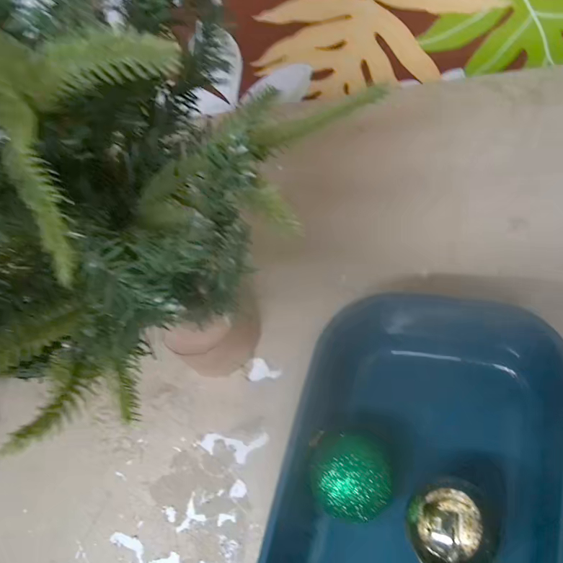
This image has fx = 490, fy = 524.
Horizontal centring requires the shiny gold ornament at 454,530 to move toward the left.
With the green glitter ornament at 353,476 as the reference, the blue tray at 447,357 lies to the right in the picture.
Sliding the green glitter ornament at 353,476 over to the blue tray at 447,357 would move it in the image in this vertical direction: up.
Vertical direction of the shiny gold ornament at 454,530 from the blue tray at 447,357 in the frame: down
